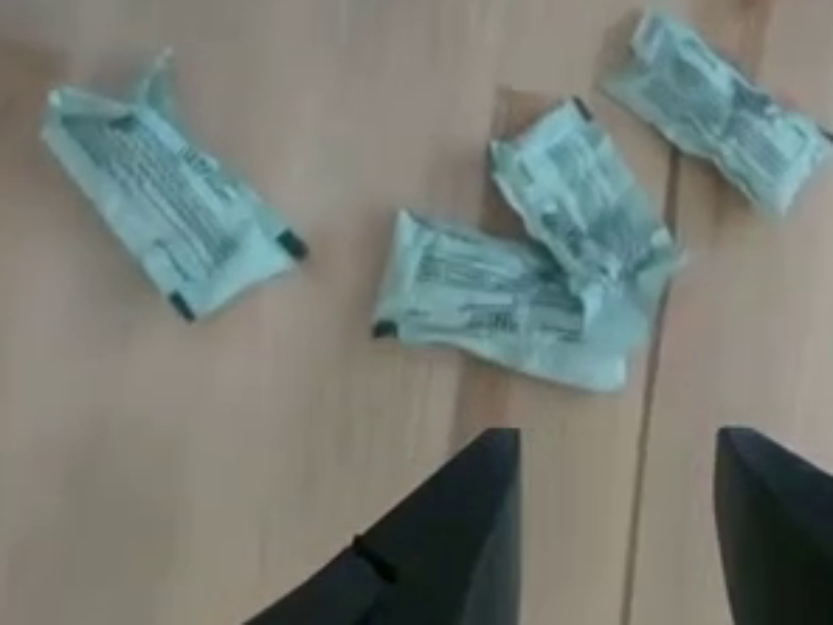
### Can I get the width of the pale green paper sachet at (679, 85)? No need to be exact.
2 cm wide.

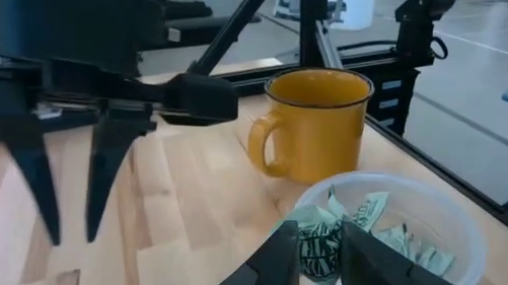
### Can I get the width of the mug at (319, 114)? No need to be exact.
10 cm wide.

